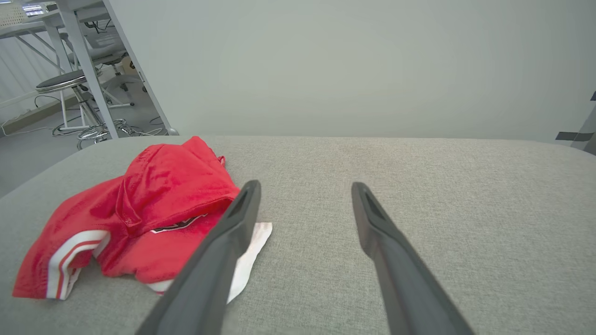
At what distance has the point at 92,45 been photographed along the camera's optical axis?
6.266 feet

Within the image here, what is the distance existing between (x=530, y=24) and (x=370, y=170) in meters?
0.410

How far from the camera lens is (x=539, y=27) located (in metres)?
0.379

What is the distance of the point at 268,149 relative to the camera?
1.351 ft

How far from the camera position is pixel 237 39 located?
0.573 m

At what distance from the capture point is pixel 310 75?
570 millimetres

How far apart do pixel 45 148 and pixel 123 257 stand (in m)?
2.183

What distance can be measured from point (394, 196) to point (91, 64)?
1378 mm

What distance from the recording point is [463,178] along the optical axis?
0.954 ft

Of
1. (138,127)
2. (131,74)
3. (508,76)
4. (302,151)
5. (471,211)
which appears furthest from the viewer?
(131,74)

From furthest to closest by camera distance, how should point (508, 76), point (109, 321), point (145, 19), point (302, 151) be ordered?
point (145, 19) > point (508, 76) > point (302, 151) > point (109, 321)

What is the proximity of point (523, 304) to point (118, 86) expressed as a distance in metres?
3.093

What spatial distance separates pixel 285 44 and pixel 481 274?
1.821 feet

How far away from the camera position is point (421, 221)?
0.244 m

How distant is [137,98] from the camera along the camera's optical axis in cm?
237.2

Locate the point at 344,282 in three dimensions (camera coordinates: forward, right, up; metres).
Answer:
(0.202, 0.042, -0.103)

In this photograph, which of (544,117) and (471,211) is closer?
(471,211)

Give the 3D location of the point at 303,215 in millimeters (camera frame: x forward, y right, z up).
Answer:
(268, 7, -57)

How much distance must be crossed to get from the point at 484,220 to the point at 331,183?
0.565 feet

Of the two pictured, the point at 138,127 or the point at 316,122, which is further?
the point at 138,127

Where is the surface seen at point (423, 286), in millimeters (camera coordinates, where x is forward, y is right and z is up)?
(60, 34, -32)

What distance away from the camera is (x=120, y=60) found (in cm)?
208.0
